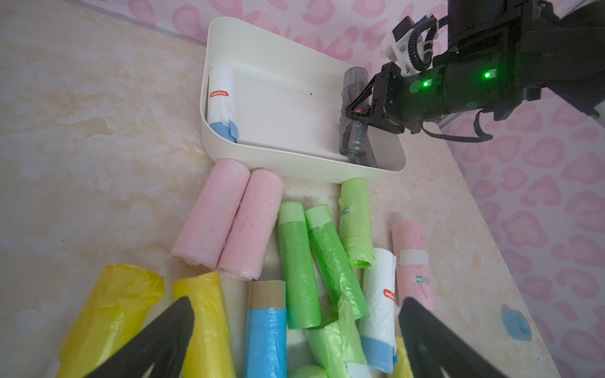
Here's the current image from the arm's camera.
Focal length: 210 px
Seen from the camera, would moving rightward make the gripper's sideways miss of the green rolls worse?
(a) no
(b) yes
a
Nudging the green rolls sideways with fingers on its left side in the camera's view: toward the gripper or away from the gripper?
(a) toward the gripper
(b) away from the gripper
b
